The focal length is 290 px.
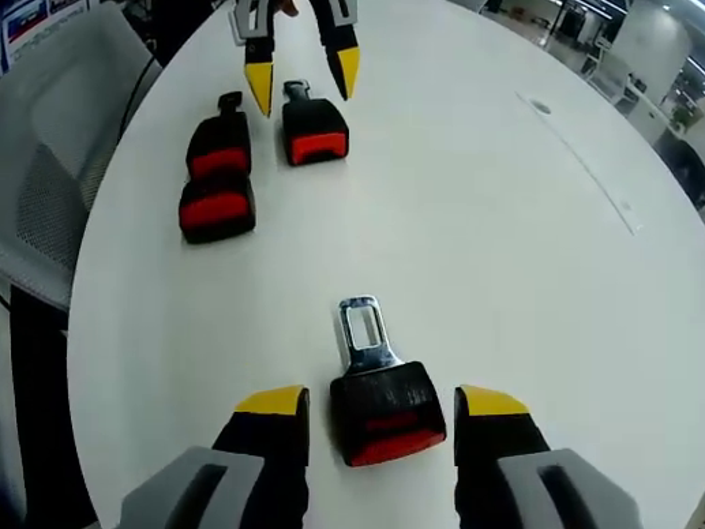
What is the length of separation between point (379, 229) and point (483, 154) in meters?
0.158

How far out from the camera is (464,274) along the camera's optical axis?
18.8 centimetres

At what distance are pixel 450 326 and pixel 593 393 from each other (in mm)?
138

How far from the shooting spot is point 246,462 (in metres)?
0.058

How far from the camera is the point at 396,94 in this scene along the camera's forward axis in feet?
0.976

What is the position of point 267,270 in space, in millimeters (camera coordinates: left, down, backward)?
(52, 4, -174)

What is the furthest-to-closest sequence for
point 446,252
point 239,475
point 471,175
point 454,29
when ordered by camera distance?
point 454,29 > point 471,175 > point 446,252 > point 239,475

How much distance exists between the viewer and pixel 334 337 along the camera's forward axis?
0.157 metres

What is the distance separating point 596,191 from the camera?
282 millimetres

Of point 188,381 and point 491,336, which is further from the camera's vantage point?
point 491,336

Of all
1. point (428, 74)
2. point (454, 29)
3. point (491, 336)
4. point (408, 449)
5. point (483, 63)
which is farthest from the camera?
point (454, 29)

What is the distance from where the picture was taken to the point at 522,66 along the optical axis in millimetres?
435

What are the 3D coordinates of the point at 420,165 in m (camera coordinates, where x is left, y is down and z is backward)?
(-0.061, -0.089, -0.245)

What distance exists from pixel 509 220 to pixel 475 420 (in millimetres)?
199

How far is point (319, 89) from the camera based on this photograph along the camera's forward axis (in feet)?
0.960

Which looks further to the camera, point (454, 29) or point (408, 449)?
point (454, 29)

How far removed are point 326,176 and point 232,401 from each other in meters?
0.174

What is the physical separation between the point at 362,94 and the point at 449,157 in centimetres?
12.9

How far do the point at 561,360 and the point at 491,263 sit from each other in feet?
0.300

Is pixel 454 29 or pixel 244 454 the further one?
pixel 454 29

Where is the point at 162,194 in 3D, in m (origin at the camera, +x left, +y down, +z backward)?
(0.159, -0.059, -0.199)

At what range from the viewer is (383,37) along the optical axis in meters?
0.395

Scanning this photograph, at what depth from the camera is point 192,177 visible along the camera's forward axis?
0.187 meters
